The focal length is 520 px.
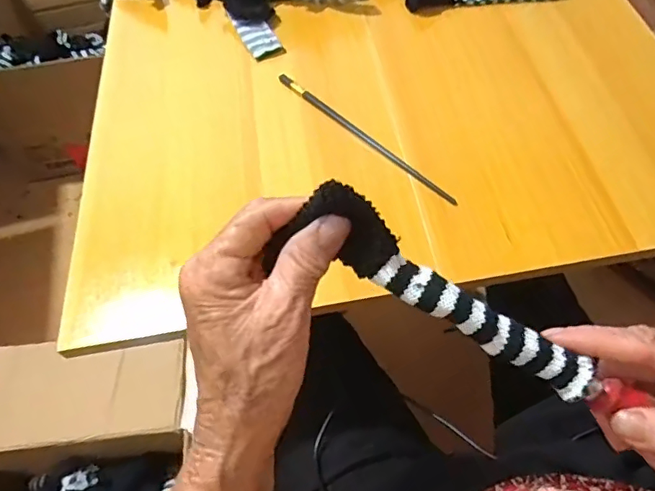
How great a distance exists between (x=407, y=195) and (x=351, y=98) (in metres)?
0.14

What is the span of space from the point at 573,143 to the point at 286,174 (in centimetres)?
26.3

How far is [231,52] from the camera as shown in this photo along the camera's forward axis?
588mm

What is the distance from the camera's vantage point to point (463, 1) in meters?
0.59

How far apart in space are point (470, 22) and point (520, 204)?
10.09 inches

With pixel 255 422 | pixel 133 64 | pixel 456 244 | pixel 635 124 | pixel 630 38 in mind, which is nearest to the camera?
pixel 255 422

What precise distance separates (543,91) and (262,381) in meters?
0.42

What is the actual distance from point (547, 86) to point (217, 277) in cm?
41.9

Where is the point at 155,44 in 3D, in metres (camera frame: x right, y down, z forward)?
(-0.204, -0.239, 0.633)

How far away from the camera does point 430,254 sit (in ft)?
1.37

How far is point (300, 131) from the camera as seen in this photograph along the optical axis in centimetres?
50.6

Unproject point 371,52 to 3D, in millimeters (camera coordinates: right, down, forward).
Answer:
(48, -210, 563)

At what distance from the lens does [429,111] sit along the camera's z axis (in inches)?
20.05

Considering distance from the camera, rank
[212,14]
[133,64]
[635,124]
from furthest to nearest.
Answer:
[212,14] > [133,64] > [635,124]

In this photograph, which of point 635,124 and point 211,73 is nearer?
point 635,124

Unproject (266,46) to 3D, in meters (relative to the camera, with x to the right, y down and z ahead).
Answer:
(-0.066, -0.220, 0.580)

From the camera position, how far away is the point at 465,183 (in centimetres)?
45.4

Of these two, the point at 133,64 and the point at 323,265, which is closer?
the point at 323,265

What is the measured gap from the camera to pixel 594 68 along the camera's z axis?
513 mm

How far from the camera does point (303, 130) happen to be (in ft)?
1.66

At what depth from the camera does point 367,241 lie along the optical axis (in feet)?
0.81

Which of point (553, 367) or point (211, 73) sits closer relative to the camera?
point (553, 367)

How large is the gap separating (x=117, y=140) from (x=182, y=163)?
0.253 feet
